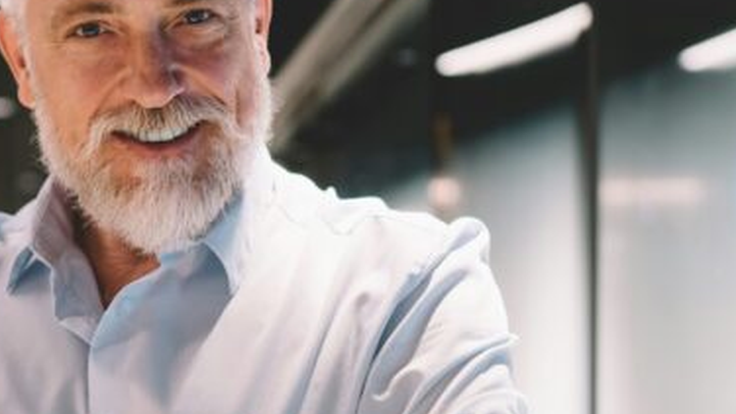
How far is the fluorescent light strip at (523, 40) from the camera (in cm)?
377.5
